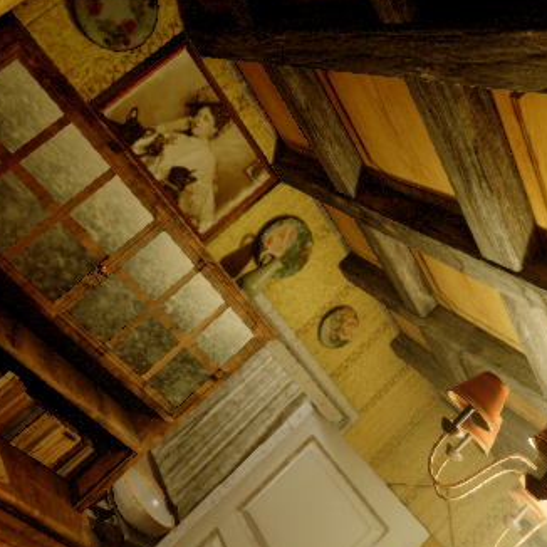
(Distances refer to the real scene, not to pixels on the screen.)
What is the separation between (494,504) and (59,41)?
3786mm

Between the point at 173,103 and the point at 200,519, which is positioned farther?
the point at 200,519

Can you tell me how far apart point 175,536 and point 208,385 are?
1.69 m

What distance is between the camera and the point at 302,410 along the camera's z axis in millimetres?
3984

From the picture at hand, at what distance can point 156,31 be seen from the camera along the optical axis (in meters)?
2.39

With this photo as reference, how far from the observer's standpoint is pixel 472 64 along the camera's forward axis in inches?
42.4

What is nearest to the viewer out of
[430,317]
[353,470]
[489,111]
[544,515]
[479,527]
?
[489,111]

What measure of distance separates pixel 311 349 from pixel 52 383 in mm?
1719

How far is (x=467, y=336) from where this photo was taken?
8.49ft

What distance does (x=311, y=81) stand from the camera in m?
1.99

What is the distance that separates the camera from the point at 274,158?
9.59 ft

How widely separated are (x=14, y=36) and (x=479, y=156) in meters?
1.57

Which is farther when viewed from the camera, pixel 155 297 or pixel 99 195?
pixel 155 297

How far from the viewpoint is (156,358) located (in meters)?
2.54

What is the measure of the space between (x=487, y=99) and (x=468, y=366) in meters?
2.13

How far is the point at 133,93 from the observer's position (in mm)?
2443

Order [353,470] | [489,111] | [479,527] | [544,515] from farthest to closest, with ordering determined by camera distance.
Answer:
[479,527] > [353,470] > [544,515] > [489,111]

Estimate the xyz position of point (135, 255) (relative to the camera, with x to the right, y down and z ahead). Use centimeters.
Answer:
(-59, -9, 229)

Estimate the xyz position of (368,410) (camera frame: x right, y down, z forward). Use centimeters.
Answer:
(70, 98, 407)

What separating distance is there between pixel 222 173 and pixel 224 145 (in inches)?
6.0

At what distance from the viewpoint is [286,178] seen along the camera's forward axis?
2.91 m

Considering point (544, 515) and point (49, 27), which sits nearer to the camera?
point (544, 515)

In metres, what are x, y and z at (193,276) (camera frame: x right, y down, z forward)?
(-0.36, 0.00, 2.45)
